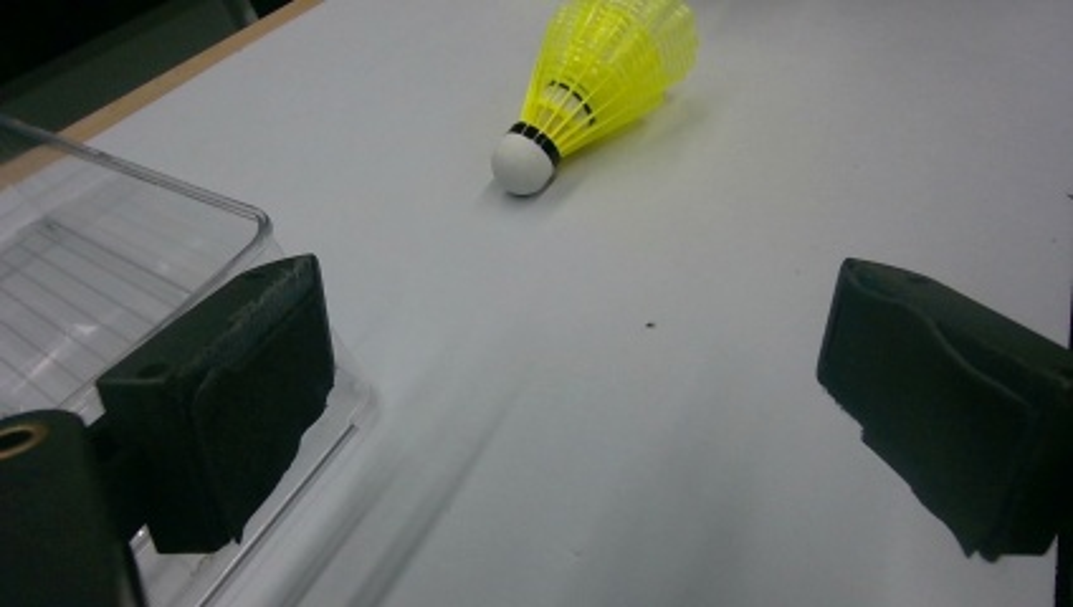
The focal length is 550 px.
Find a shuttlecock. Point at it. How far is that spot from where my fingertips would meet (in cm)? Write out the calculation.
Where the fingertips would meet: pixel (585, 313), depth ≈ 11.2 cm
Shuttlecock: pixel (621, 44), depth ≈ 23.7 cm
Ahead = object depth − fingertip depth = 23.7 − 11.2 = 12.5 cm
Right of the fingertips ≈ 2.7 cm
Down from the fingertips ≈ -11.4 cm
Straight-line distance = √(ahead² + right² + down²) = √(12.5² + 2.7² + (-11.4)²) = 17.1 cm
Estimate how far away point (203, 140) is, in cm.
33.1
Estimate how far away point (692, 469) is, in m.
0.154
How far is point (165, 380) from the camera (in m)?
0.060
